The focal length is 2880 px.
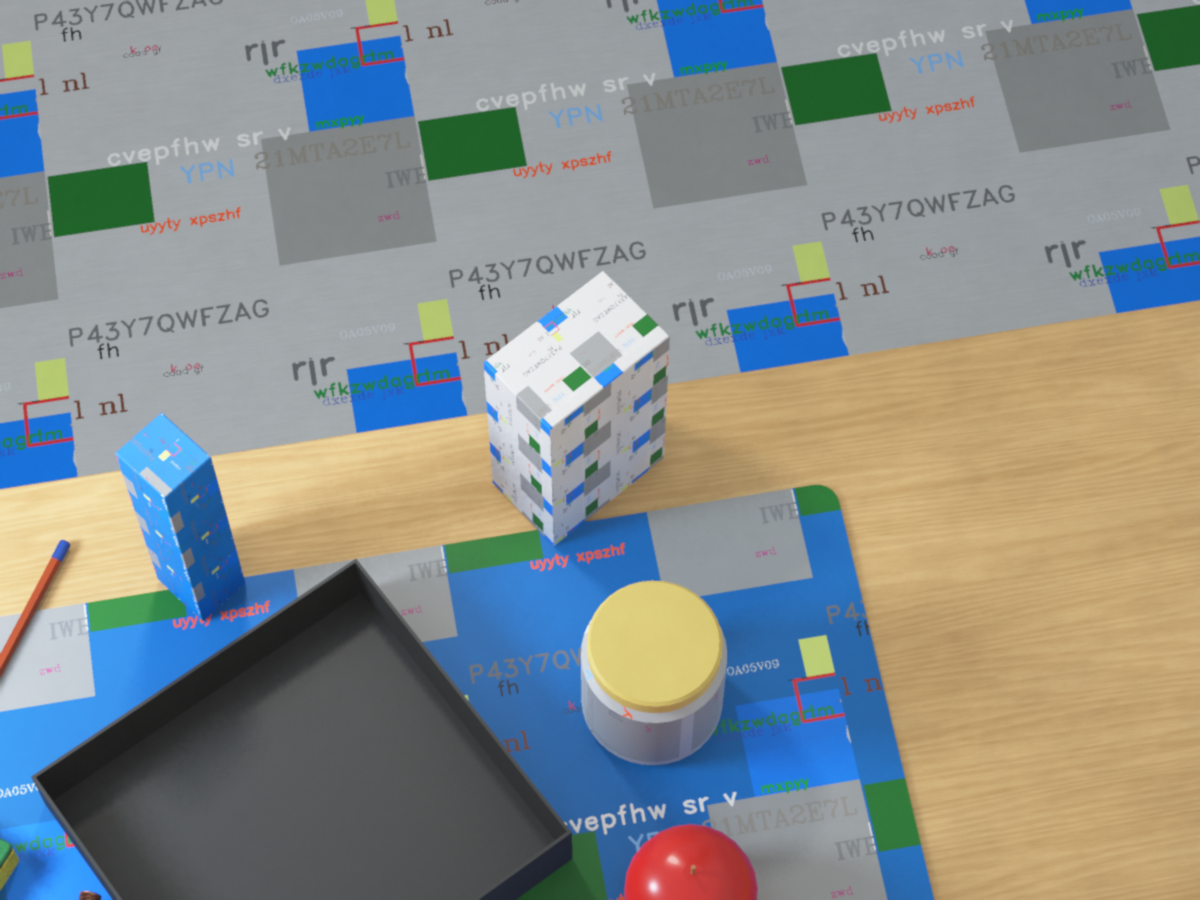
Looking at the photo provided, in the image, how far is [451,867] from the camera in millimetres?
1761

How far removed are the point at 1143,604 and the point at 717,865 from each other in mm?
350

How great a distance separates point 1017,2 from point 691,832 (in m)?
1.518

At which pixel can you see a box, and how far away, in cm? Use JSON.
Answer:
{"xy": [181, 516], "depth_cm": 170.5}

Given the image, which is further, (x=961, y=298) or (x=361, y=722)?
(x=961, y=298)

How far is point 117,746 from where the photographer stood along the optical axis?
1.780m

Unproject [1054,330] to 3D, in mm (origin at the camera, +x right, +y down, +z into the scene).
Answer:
(305, -80, 1933)

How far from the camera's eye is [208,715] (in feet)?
5.921

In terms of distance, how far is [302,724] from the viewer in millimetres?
1802

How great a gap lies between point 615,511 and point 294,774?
27.1cm

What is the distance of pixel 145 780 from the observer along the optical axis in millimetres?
1786

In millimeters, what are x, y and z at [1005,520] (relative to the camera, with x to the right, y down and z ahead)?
(263, 46, 1871)

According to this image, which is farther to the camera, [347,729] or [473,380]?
[473,380]

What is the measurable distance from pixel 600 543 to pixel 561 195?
1085 mm

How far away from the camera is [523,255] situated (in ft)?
9.408

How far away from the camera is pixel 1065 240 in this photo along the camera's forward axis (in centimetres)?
287.6

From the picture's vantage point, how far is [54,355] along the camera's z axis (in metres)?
2.817

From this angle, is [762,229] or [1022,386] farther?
[762,229]
